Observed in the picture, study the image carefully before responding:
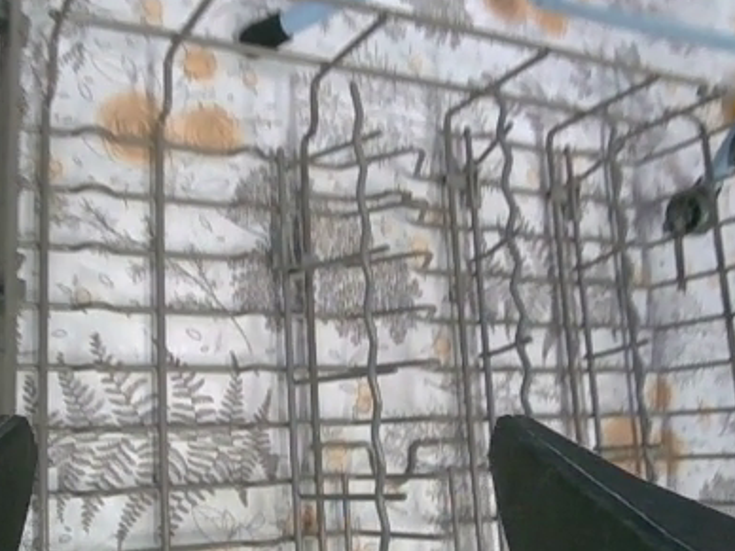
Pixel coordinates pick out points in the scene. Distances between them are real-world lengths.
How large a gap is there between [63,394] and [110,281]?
0.060m

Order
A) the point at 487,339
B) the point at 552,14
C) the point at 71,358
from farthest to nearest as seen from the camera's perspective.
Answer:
the point at 552,14
the point at 487,339
the point at 71,358

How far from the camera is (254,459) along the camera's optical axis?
410mm

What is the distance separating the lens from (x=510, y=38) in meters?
0.523

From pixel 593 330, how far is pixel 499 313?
0.258ft

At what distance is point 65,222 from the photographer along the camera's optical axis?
38.4 centimetres

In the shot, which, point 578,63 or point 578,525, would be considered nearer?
point 578,525

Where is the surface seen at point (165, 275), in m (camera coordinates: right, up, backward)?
(-0.103, 0.000, -0.406)

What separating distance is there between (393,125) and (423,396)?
163 mm

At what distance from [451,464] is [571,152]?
0.769 ft

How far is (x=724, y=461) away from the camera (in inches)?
23.48

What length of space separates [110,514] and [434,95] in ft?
1.042

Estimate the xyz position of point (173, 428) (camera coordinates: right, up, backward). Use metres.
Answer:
(-0.096, -0.076, -0.391)

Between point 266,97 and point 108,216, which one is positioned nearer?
point 108,216

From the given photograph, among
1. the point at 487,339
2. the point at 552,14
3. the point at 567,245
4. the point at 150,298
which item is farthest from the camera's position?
the point at 552,14

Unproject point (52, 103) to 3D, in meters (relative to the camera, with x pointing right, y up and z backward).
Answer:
(-0.152, 0.083, -0.382)

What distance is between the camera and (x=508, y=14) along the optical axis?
57.4 centimetres

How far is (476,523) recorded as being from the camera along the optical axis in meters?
0.470

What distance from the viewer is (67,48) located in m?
0.404

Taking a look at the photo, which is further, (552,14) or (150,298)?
(552,14)

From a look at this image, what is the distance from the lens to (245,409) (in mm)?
413

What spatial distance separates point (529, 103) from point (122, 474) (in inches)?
14.20

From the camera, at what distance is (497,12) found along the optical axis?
56.9 cm
